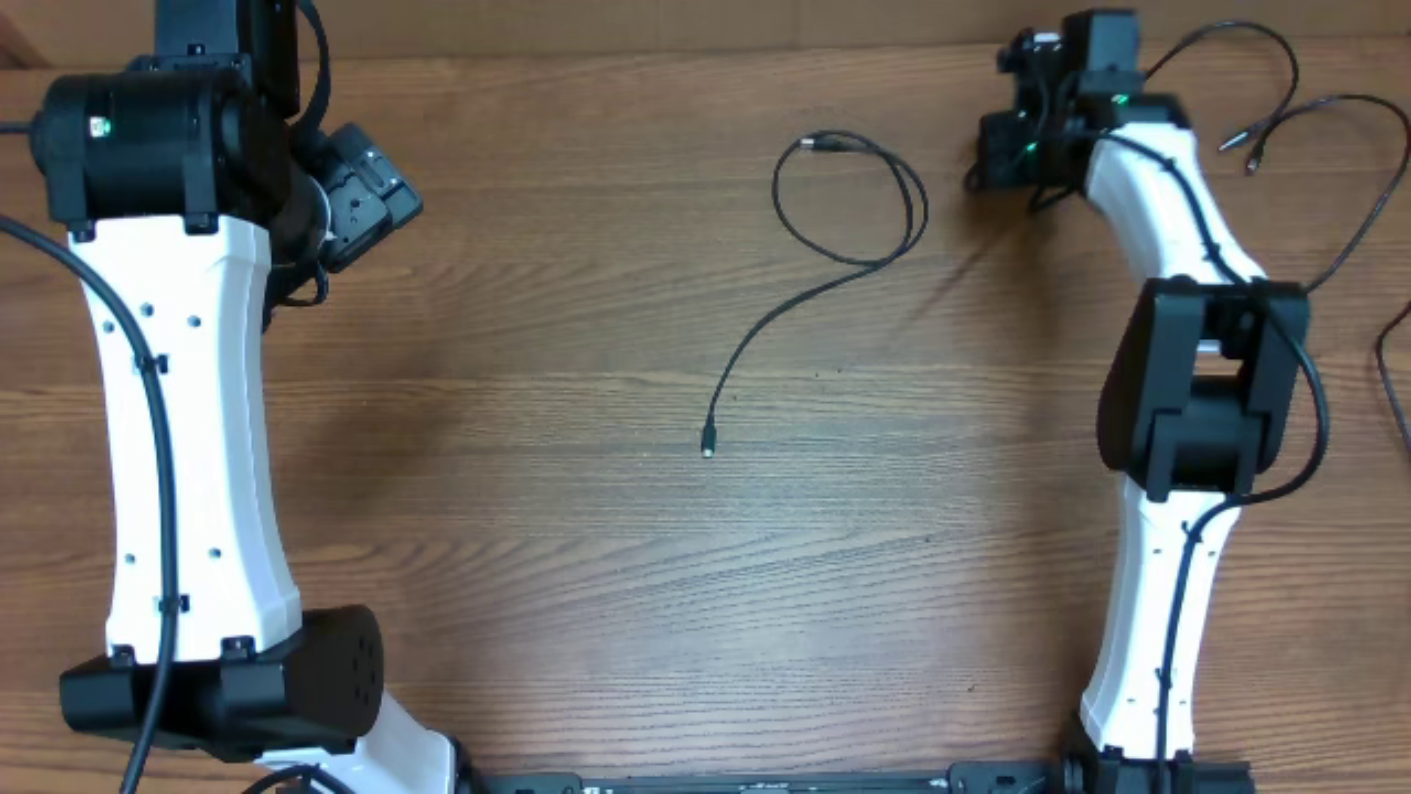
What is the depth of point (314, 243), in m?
0.546
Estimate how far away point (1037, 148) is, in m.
0.859
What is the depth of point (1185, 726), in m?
0.665
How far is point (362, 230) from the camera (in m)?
0.580
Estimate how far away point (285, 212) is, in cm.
48.4
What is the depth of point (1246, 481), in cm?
60.9
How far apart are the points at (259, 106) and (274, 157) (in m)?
0.022
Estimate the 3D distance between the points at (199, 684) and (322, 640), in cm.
7.0
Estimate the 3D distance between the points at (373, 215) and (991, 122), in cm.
56.4
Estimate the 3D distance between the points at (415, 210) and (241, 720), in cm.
31.6
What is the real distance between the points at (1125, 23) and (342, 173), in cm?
59.0
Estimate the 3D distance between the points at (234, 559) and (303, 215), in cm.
19.0
